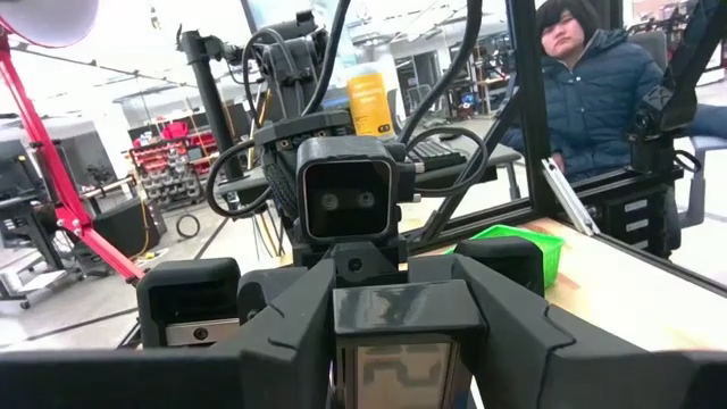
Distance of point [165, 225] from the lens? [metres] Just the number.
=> 4.5
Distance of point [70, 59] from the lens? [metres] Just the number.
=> 4.2
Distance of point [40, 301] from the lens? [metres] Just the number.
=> 3.5
